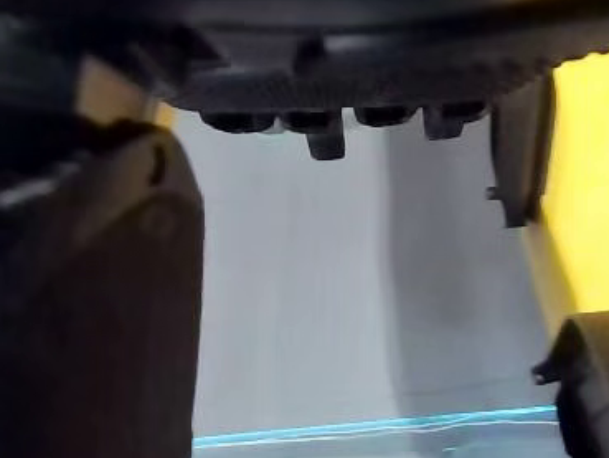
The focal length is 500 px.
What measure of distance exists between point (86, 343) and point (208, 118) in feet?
0.190

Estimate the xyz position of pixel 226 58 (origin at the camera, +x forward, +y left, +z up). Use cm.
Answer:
(5.7, 0.9, 1.9)

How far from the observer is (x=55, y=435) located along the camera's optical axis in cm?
4.8

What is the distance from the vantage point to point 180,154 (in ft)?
0.213

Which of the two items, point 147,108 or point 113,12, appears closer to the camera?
point 113,12

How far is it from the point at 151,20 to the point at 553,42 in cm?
4.4

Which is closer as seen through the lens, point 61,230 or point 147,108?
point 61,230

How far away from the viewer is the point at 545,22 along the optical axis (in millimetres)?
53

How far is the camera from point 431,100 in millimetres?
70

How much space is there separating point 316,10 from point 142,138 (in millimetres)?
23

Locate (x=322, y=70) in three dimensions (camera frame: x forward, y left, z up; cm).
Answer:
(6.0, -0.2, 1.9)

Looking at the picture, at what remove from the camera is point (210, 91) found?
0.069 meters

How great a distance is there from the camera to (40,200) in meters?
0.042

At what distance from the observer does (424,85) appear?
0.064m

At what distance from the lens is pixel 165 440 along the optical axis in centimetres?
6.9

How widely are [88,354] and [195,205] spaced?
24 millimetres

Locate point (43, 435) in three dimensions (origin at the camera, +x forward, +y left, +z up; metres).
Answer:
(0.046, 0.024, -0.019)

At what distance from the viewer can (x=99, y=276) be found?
52mm

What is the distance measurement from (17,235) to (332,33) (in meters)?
0.036
